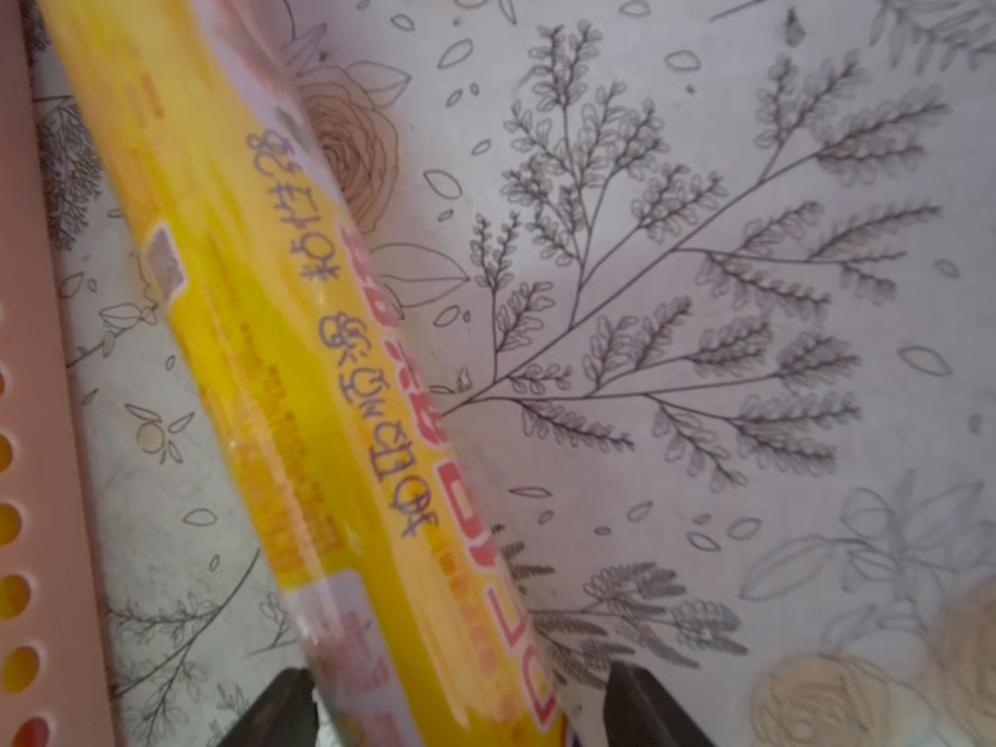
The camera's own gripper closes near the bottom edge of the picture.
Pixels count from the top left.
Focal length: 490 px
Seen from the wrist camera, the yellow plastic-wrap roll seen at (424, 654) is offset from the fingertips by 0.006 meters to the left.
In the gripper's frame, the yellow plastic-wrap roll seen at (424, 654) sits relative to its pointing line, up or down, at 0.022 meters up.
